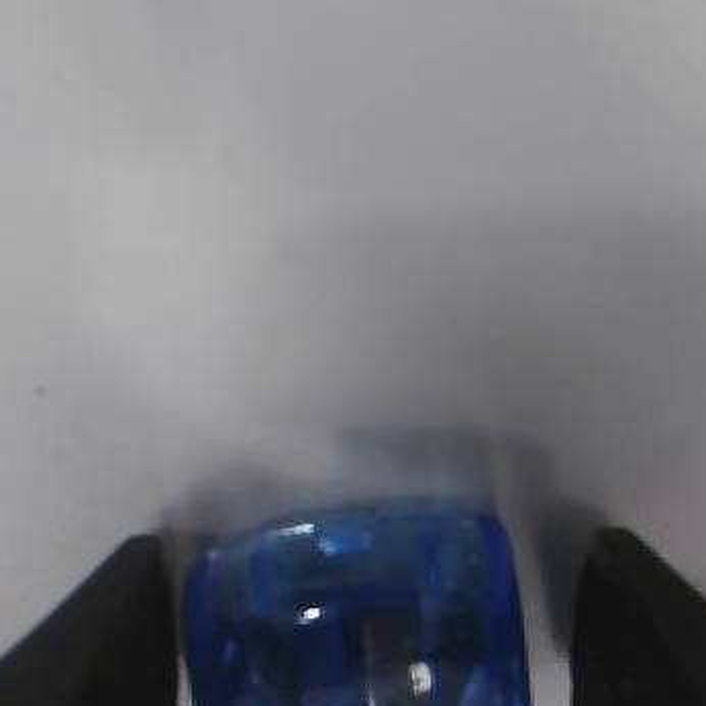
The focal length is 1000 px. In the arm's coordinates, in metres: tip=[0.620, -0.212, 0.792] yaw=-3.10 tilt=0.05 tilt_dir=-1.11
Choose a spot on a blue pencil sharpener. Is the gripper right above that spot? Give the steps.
Blue pencil sharpener: pixel (360, 684)
Where the gripper would land: (369, 561)
Offset right in the picture ≈ -0.001 m
Offset up in the picture ≈ -0.002 m
Picture right, in the arm's axes = (cos(yaw), sin(yaw)) = (cos(-3.10), sin(-3.10)) = (-0.999, -0.042)
Picture up, in the arm's axes = (-sin(yaw), cos(yaw)) = (0.042, -0.999)
Move = offset right * picture right + offset up * picture up = -0.001 * (-0.999, -0.042) + (-0.002) * (0.042, -0.999) = (0.001, 0.002) m
Goal = tip + move = (0.620, -0.212) + (0.001, 0.002) = (0.621, -0.210) m
Distance to move = sqrt(0.001^2 + 0.002^2) = 0.002 m
Lined up (within 0.02 m)? 0.002 < 0.02, so yes
